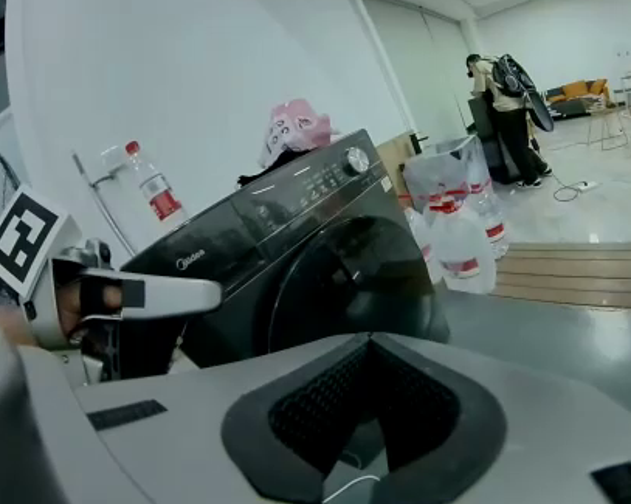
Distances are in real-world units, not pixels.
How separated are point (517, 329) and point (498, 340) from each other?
0.087m

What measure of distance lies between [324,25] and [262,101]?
2.814 feet

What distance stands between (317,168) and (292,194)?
0.084 metres

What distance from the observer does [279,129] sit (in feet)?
1.955

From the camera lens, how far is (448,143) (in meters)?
1.472

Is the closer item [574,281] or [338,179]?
[338,179]

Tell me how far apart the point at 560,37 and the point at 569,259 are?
493.3cm

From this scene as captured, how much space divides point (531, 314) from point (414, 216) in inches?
29.73

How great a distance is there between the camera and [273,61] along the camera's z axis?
110.8 cm

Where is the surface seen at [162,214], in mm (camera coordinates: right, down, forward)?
(-356, -75, 513)

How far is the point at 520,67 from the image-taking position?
124.6cm

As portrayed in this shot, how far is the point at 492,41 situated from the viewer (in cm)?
270.0

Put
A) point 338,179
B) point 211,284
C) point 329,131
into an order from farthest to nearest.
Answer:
1. point 329,131
2. point 338,179
3. point 211,284

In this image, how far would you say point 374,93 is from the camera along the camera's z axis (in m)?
1.531

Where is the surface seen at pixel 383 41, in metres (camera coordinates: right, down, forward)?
(0.566, -2.072, 1.685)

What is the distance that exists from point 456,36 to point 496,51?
1.280 m

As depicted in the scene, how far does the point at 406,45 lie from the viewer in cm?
187.3

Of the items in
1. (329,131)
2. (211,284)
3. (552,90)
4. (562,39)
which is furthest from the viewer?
(552,90)

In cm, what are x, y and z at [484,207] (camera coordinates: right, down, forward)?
(97.1, -24.3, 110.7)

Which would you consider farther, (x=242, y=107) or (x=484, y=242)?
(x=242, y=107)

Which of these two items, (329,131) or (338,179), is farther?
(329,131)

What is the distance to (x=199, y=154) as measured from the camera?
101.6 cm

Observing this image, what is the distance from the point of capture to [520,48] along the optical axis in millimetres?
2384
